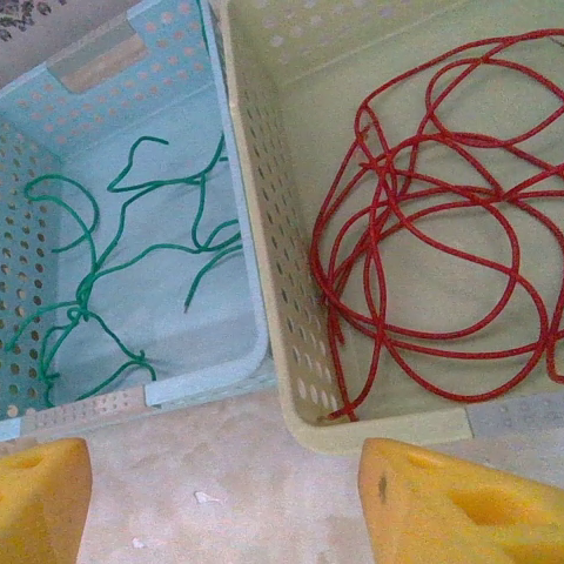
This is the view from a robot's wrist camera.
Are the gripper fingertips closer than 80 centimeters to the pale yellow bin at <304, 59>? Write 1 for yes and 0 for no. 1
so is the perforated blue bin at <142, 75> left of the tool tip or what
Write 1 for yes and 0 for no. 1
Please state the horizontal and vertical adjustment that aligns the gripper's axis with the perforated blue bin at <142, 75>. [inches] Left 2.6 inches, up 2.5 inches.
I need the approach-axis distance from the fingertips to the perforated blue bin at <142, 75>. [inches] Roughly 13.8 inches.
